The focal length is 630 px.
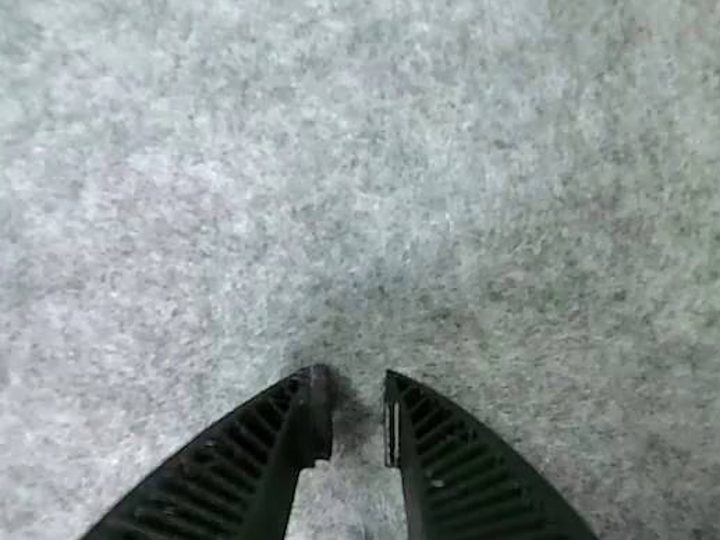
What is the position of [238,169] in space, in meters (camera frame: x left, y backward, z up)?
(0.022, -0.115, 0.018)

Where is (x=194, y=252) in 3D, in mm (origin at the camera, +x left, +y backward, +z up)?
(31, -117, 3)

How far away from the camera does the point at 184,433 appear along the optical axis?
0.400 feet

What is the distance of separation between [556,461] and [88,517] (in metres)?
0.09

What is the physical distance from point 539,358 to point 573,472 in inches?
0.92

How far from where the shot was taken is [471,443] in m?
0.10

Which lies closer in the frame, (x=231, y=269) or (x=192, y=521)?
(x=192, y=521)

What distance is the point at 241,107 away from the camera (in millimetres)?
113

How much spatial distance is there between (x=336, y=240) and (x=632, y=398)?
0.204ft

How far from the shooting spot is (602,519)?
0.400 ft

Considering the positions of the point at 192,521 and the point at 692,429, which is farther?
the point at 692,429

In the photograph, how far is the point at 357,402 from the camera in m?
0.12

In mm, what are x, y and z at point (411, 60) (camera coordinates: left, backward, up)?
(-9, -111, 36)

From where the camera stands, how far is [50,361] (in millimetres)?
121

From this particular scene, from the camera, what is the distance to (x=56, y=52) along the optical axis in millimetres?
113

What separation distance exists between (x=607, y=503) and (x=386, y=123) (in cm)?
8.3

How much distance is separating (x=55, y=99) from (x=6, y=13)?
17 mm

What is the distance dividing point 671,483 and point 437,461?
5.4 cm

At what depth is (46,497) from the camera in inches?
4.93

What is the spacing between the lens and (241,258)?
117 mm
